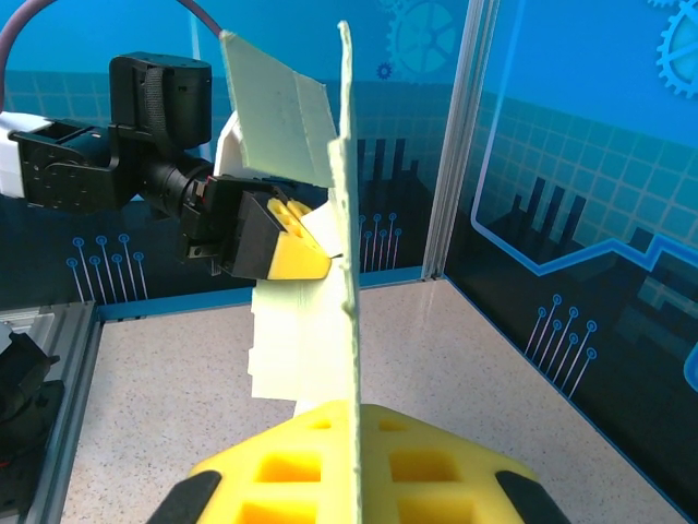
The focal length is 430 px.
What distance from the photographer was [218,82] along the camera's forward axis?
685mm

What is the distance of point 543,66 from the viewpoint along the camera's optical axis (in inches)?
27.15

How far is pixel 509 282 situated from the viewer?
0.814 meters

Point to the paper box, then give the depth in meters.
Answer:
[300, 349], 0.306 meters

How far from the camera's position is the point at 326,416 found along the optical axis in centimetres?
8.3

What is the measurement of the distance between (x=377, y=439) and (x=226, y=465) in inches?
0.98

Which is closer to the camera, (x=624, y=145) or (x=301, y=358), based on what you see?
(x=301, y=358)

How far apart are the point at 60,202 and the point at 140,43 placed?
0.392 metres

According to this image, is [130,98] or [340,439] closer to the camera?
[340,439]

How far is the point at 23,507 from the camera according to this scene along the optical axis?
464 mm

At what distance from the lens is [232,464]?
66 mm

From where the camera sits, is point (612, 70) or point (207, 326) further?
point (207, 326)

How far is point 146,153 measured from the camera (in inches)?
13.96

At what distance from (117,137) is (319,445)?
13.16 inches

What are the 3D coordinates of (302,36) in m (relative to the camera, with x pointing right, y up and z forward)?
(-0.080, 0.383, 0.708)

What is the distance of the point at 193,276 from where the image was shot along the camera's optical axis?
2.805 feet

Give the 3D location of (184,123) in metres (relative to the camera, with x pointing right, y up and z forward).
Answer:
(-0.126, 0.108, 0.323)

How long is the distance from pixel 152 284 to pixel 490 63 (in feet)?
2.552

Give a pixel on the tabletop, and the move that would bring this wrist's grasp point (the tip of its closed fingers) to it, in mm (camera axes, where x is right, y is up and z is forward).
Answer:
(491, 404), offset (217, -180, 567)
